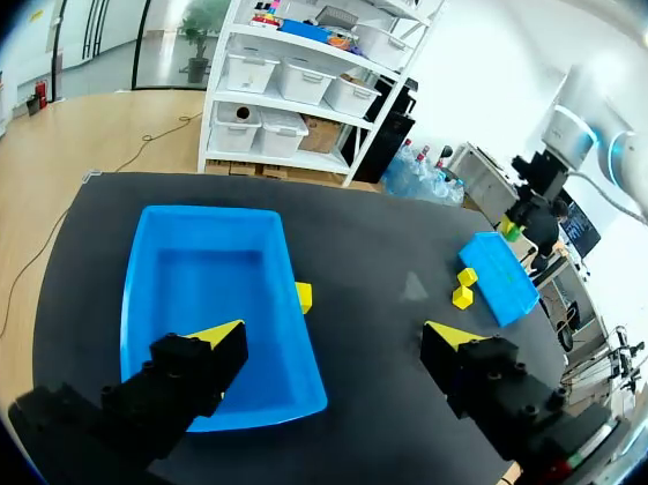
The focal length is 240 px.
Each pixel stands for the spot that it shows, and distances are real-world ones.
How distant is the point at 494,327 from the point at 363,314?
343 millimetres

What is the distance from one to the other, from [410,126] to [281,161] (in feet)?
3.464

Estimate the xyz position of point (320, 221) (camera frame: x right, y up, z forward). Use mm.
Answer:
(-6, 37, 425)

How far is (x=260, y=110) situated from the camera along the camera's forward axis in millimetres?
1425

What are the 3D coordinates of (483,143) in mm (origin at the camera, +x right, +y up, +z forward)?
(2022, 1253, 2425)

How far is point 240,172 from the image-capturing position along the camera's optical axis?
1.515 meters

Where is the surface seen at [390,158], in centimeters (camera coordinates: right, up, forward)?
(56.8, 71.4, 193.3)

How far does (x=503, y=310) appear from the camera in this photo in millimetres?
416

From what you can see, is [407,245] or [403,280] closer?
[403,280]

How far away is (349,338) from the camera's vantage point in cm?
29.8

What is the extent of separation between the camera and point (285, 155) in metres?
1.565

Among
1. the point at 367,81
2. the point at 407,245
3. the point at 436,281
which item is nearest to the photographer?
the point at 436,281

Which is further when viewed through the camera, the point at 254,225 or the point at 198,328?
the point at 254,225

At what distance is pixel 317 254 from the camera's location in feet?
1.221

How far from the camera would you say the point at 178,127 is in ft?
5.236

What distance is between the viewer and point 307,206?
438 mm

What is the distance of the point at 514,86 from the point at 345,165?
2.474 metres

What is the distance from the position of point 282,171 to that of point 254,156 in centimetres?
26.9

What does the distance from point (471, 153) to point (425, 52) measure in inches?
62.98

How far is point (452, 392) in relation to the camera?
0.226ft

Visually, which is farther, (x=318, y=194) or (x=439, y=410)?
(x=318, y=194)

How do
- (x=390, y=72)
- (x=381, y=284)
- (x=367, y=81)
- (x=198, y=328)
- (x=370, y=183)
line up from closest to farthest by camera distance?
(x=198, y=328), (x=381, y=284), (x=390, y=72), (x=367, y=81), (x=370, y=183)

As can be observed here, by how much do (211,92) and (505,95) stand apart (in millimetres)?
3048
